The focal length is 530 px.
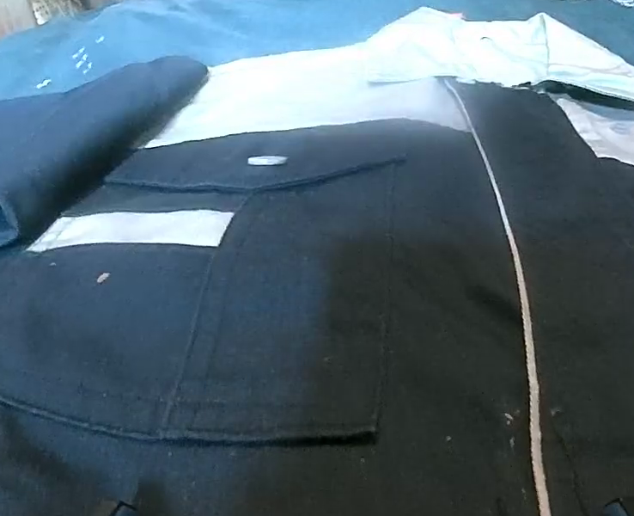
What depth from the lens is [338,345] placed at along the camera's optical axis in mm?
127

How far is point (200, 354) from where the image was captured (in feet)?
0.424

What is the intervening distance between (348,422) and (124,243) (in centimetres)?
10.6

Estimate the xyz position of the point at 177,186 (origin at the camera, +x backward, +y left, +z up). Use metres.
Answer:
(-0.205, 0.055, 0.030)

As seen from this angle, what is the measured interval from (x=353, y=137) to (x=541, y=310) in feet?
0.404

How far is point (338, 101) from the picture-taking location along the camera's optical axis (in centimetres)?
27.6

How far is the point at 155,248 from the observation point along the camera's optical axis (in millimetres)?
169

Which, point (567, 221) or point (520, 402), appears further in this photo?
point (567, 221)

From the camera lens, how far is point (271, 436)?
10.9 centimetres

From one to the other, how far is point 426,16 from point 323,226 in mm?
287

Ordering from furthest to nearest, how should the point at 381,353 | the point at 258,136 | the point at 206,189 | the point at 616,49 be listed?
the point at 616,49
the point at 258,136
the point at 206,189
the point at 381,353

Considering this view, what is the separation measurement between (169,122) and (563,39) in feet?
0.904

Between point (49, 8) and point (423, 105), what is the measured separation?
6.166ft

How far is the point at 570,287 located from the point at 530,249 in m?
0.020

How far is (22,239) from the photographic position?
0.188 m

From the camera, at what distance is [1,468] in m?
0.106

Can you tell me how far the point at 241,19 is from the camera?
0.495 metres

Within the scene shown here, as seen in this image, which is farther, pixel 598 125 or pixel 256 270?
pixel 598 125

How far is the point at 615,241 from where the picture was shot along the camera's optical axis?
149 mm

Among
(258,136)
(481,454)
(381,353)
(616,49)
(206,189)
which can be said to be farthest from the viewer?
(616,49)

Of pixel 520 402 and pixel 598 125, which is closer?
pixel 520 402

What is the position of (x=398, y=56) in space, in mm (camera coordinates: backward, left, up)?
(-324, -49, 133)

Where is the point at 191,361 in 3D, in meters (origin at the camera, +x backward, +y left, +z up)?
(-0.128, 0.032, -0.025)
